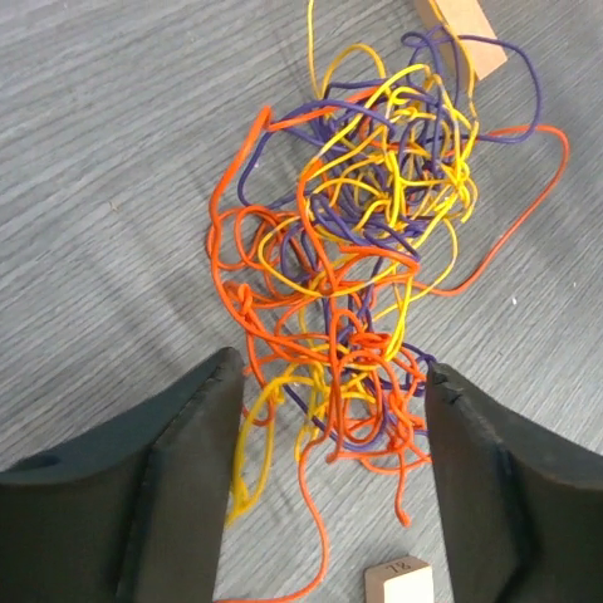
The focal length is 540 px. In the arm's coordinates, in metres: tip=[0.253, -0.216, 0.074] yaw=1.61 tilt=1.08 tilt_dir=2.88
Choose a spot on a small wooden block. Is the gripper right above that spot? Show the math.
Small wooden block: pixel (397, 578)
Where the gripper would land: (254, 370)
Error right in the picture ~ 0.057 m
Error up in the picture ~ -0.081 m
Picture right, in the arm's axes = (cos(yaw), sin(yaw)) = (cos(1.61), sin(1.61)) = (-0.039, 0.999)
Picture up, in the arm's axes = (-sin(yaw), cos(yaw)) = (-0.999, -0.039)
Move = error right * picture right + error up * picture up = 0.057 * (-0.039, 0.999) + (-0.081) * (-0.999, -0.039) = (0.079, 0.060) m
New position = tip + move = (0.253, -0.216) + (0.079, 0.060) = (0.332, -0.156) m
Length of the move = sqrt(0.079**2 + 0.060**2) = 0.099 m
Lined up (within 0.02 m)? 0.099 >= 0.02, so no
